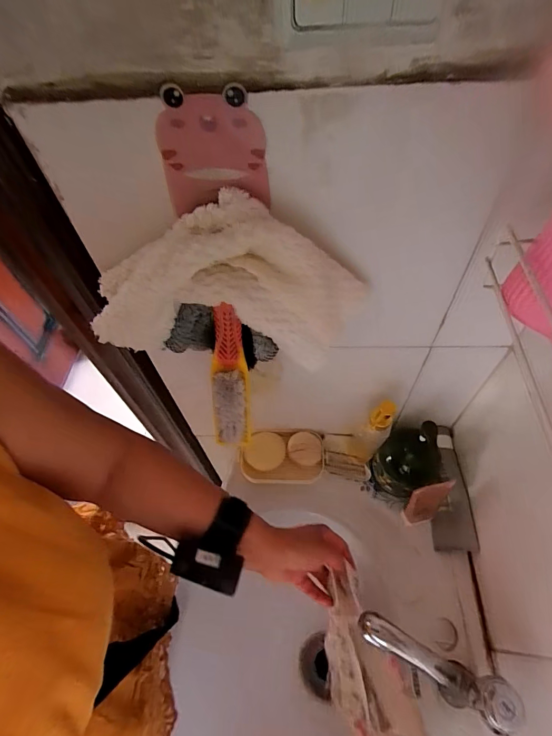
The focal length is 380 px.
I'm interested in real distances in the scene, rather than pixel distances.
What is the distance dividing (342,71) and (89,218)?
212 millimetres

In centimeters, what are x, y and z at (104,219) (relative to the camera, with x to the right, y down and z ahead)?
(-13.6, -11.8, 29.9)

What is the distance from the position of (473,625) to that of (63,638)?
1.542 ft

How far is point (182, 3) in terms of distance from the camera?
0.666 ft

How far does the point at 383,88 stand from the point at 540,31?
0.082 m

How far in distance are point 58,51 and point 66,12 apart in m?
0.020

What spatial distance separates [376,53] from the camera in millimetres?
214

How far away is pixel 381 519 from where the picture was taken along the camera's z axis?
0.559 metres

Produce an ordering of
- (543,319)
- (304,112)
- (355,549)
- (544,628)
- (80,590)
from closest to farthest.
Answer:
(543,319) < (304,112) < (80,590) < (544,628) < (355,549)

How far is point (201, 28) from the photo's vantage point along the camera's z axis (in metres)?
0.211

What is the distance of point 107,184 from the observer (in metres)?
0.273

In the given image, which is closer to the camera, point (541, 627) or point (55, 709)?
point (55, 709)

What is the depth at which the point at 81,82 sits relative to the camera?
9.16 inches

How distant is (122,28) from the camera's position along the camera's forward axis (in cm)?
21.0

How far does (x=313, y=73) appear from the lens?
22.3 centimetres

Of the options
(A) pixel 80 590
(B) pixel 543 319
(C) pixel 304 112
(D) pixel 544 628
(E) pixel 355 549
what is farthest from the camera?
(E) pixel 355 549

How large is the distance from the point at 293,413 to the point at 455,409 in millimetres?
230

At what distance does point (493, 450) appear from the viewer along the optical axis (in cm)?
48.1

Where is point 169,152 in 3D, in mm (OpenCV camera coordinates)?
(-73, -147, 258)

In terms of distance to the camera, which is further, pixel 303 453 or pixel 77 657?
pixel 303 453

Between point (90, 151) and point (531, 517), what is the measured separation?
1.855ft

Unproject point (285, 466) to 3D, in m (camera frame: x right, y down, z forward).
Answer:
(0.015, 0.154, 0.589)

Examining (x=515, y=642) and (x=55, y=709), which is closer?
(x=55, y=709)
